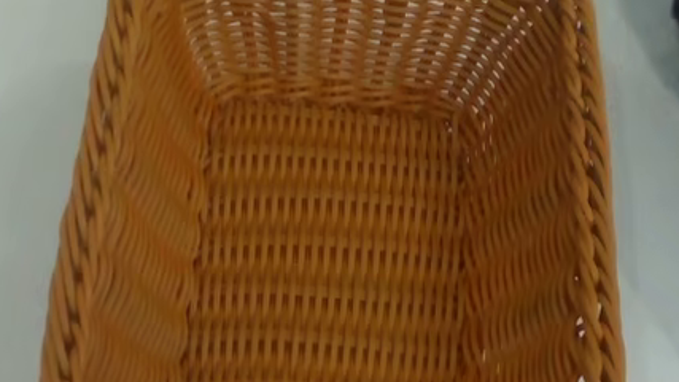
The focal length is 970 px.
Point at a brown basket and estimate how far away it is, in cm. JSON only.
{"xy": [336, 287], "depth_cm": 43.4}
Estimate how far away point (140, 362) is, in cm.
37.7
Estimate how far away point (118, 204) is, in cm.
36.4
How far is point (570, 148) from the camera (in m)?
0.393
